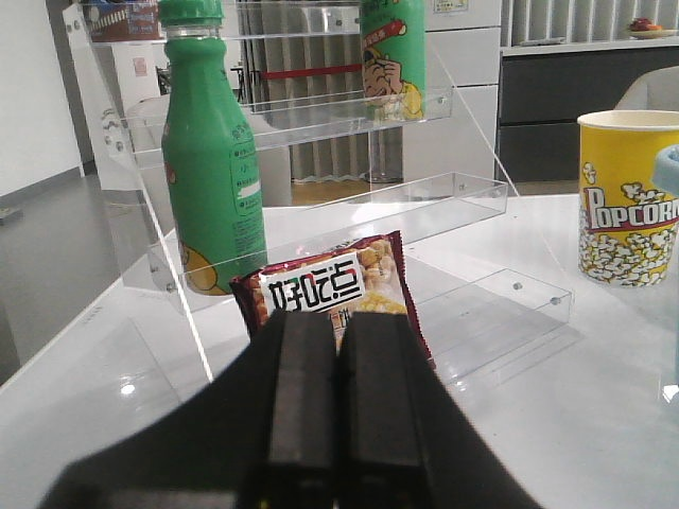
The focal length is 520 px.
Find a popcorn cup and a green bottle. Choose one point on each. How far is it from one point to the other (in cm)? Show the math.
Popcorn cup: pixel (628, 216), depth ~ 54.1 cm
Green bottle: pixel (208, 142), depth ~ 35.3 cm
Difference across the image ~ 38.9 cm
Depth difference = 54.1 - 35.3 = 18.8 cm
Total distance = sqrt(difference across the image**2 + depth difference**2) = sqrt(38.9**2 + 18.8**2) = 43.2 cm
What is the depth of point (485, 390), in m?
0.422
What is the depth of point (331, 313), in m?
0.374
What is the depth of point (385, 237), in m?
0.412
